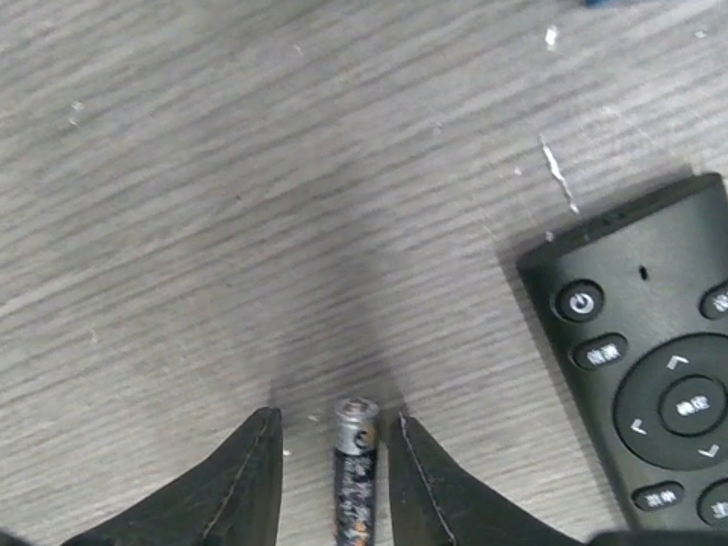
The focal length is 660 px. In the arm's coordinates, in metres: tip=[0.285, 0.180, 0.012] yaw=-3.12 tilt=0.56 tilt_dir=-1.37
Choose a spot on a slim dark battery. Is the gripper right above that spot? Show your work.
Slim dark battery: at (354, 409)
Where the gripper would land: (333, 431)
Offset right in the picture ≈ 0.005 m
Offset up in the picture ≈ 0.006 m
Picture right, in the arm's axes = (cos(yaw), sin(yaw)) = (cos(-3.12), sin(-3.12)) = (-1.000, -0.022)
Picture up, in the arm's axes = (-sin(yaw), cos(yaw)) = (0.022, -1.000)
Move = offset right × picture right + offset up × picture up = 0.005 × (-1.000, -0.022) + 0.006 × (0.022, -1.000) = (-0.005, -0.006) m
Target = tip + move = (0.285, 0.180) + (-0.005, -0.006) = (0.280, 0.174) m
Distance to move = √((-0.005)² + (-0.006)²) = 0.008 m
Lined up (within 0.02 m)? 0.008 < 0.02, so yes
